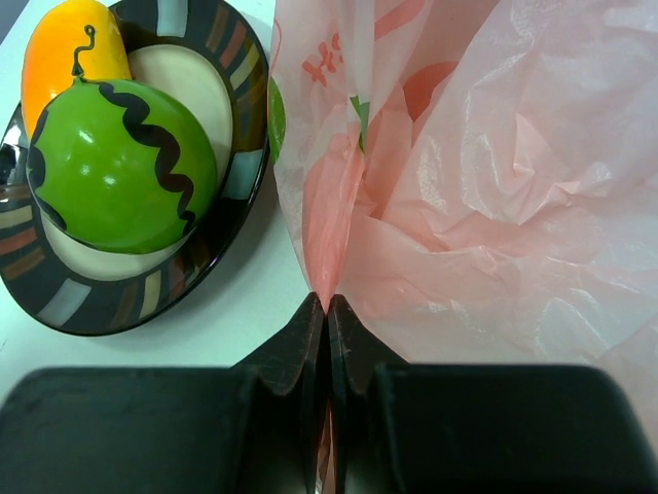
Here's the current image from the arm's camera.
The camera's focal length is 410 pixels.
Please tell me the depth of the round plate at 221,221 as seen from the camera. Answer in mm. Use a full sentence. The photo places the round plate at 221,221 at a depth of 207 mm.
please estimate depth for the orange-yellow fruit at 65,47
Answer in mm. Use a full sentence. The range from the camera to the orange-yellow fruit at 65,47 is 225 mm.
Need to know the nearer one: the lime-green fruit at 118,170 or point 531,30. Use a full sentence. Checking the lime-green fruit at 118,170 against point 531,30, the one with less depth is the lime-green fruit at 118,170.
I want the one farther from the camera, point 188,83 or point 266,307. Use a full sentence. Comparing point 266,307 and point 188,83, the more distant object is point 188,83.
